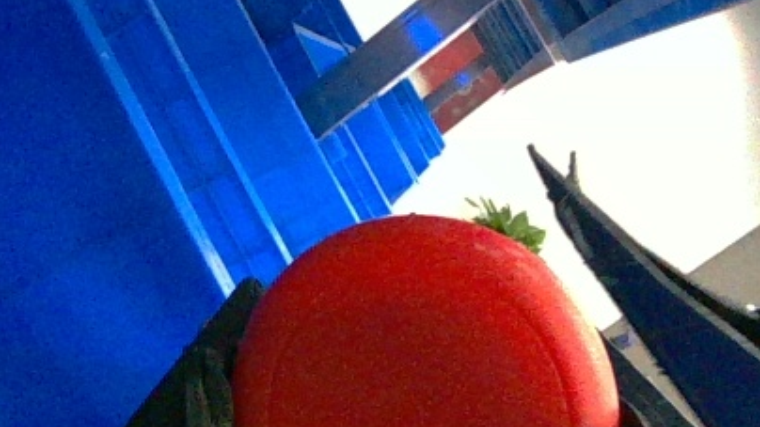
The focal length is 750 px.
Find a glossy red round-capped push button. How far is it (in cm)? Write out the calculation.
Position in the image: (424, 403)
Endpoints: (234, 398), (617, 398)
Size in the image = 617 − 234 = 383 px
True size ≈ 3.8 cm
Distance = focal length × true size ÷ size in the image = 750 × 3.8 ÷ 383 = 7.4 cm
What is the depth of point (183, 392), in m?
0.075
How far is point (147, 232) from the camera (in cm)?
40.2
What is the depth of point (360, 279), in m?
0.074
